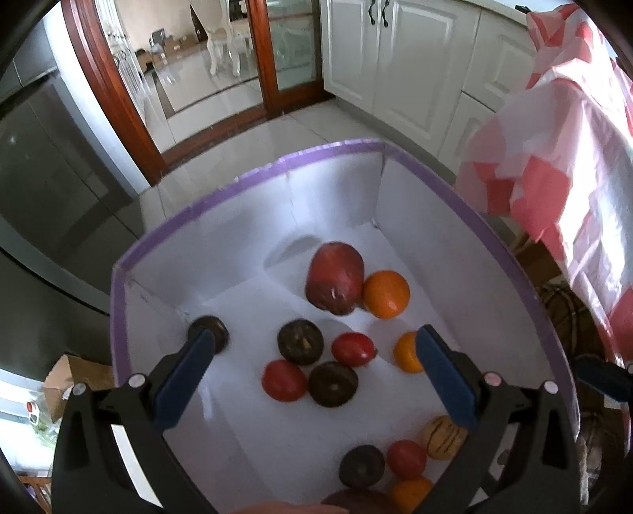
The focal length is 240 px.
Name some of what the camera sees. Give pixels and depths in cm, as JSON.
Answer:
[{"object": "large red fruit", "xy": [334, 279], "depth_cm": 21.3}, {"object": "orange", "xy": [385, 294], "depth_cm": 21.3}]

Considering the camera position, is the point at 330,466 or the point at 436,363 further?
the point at 330,466

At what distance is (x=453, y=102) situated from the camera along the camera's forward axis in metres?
0.578

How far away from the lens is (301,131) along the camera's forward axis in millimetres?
1067

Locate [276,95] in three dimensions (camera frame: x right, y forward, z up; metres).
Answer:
(-0.219, 1.116, 0.922)

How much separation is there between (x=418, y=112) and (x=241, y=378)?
38.04 inches

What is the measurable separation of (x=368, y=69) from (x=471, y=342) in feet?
3.479

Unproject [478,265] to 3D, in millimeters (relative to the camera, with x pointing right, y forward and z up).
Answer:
(127, 159, -4)

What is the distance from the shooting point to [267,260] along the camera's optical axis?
9.99 inches

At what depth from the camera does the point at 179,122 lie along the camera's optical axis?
1248mm

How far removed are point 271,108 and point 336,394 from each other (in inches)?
55.62

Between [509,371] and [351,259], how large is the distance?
0.190 metres

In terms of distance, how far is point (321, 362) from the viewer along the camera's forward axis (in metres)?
0.219

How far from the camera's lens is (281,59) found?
37.48 inches

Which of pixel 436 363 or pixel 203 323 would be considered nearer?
pixel 436 363

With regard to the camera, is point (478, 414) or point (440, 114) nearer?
point (478, 414)

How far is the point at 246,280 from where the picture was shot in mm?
261

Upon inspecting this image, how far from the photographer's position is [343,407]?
7.81 inches
